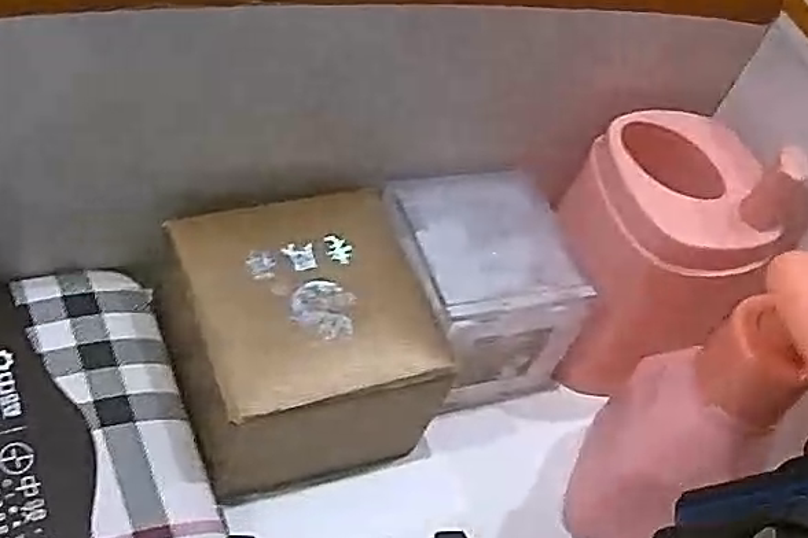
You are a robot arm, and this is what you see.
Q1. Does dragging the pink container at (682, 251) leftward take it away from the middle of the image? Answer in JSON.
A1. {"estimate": "no"}

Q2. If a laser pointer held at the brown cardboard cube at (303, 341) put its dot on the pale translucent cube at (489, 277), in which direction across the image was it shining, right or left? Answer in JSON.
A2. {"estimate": "right"}

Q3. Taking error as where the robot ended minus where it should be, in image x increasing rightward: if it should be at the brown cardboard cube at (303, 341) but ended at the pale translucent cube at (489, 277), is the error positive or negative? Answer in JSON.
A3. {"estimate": "positive"}

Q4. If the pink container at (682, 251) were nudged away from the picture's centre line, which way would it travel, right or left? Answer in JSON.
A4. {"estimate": "right"}

